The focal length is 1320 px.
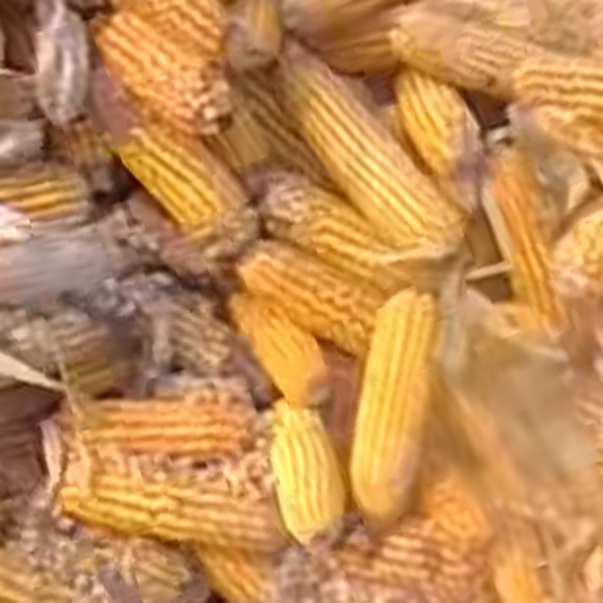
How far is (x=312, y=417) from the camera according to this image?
38.04 inches

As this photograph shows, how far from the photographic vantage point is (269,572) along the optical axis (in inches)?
37.77

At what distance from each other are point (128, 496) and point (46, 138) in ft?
0.837

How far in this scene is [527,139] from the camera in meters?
0.956

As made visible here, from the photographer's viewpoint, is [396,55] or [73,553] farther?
[396,55]

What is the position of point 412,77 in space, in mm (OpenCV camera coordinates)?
(88, -179, 1054)

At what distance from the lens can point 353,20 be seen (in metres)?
1.015

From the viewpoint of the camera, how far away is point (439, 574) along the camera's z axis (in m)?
0.940

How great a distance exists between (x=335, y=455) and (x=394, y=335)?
0.096 meters

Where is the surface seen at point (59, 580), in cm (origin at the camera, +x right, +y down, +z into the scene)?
(-16.4, 19.0, 89.5)

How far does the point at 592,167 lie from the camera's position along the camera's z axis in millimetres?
951

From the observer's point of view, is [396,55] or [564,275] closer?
[564,275]

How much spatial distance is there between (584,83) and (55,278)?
0.400 metres

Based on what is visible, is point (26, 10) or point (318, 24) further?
point (318, 24)

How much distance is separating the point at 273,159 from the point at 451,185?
13.1cm

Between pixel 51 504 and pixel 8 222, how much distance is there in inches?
7.90

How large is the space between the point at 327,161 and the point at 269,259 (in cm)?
8.2

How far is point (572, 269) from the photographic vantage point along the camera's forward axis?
0.892m

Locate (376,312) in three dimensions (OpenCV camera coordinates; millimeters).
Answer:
(54, 8, 967)

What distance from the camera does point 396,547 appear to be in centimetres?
93.6

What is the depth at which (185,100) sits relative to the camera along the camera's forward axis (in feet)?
2.872
